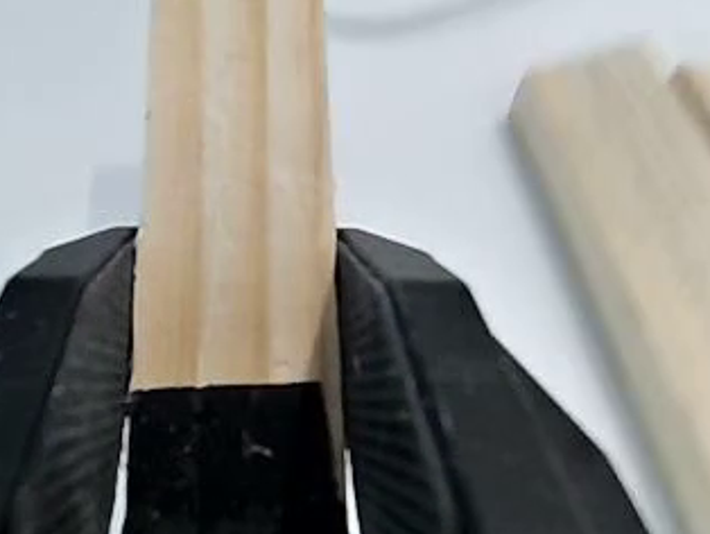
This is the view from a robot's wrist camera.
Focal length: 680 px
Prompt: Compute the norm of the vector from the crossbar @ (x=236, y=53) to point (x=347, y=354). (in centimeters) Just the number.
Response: 4.9

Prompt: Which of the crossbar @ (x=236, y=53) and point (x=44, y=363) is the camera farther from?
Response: crossbar @ (x=236, y=53)

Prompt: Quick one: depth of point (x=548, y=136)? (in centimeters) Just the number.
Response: 20.5

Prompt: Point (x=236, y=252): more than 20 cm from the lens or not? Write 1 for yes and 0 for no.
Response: 0

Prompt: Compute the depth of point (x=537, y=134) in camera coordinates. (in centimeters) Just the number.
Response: 21.1

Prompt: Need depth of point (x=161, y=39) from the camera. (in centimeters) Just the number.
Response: 10.3

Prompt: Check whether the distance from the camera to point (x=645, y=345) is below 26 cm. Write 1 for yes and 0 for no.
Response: 1

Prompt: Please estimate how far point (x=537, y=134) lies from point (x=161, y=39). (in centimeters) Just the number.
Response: 13.6

